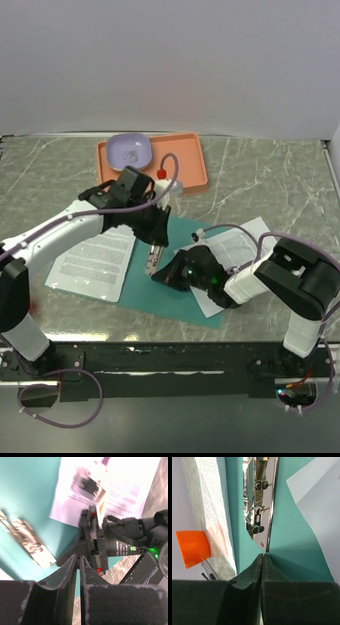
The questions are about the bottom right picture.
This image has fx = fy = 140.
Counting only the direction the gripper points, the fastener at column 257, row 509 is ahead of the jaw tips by 1.8 cm.
